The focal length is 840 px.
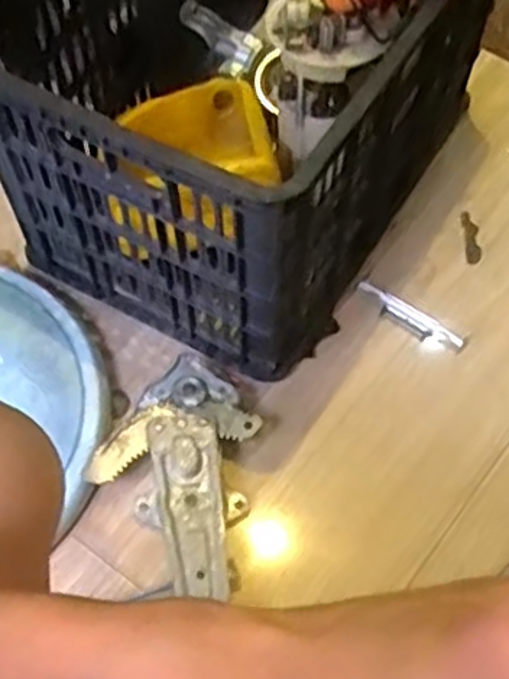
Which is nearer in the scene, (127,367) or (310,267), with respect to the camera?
(310,267)

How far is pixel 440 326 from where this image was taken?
86.3cm

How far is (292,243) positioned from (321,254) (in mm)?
93

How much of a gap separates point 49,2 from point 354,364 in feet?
1.42

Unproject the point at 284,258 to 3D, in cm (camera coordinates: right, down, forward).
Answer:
(2.3, -6.2, 68.0)

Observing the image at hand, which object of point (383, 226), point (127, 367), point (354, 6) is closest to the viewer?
point (354, 6)

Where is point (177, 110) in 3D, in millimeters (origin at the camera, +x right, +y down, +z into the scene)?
(-83, -236, 919)

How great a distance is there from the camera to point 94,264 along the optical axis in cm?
82.8

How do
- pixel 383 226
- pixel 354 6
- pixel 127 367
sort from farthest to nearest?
1. pixel 383 226
2. pixel 127 367
3. pixel 354 6

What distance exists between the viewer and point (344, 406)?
821 millimetres

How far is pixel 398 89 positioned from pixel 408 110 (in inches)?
2.90

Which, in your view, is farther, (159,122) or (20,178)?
(159,122)

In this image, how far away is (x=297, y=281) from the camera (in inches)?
28.99

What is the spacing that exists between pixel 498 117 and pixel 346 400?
1.352 ft

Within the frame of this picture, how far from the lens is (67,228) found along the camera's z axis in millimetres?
808

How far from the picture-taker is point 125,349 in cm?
85.2

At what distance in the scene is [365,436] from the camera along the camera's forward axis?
0.81 meters

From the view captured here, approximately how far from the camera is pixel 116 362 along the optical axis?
84.3 cm

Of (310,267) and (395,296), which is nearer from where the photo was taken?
(310,267)

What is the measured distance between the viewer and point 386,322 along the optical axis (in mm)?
866

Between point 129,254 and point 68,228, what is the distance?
0.211 feet

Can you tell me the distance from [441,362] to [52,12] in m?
0.49

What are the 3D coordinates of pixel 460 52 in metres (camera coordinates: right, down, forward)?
(0.205, -0.282, 0.892)
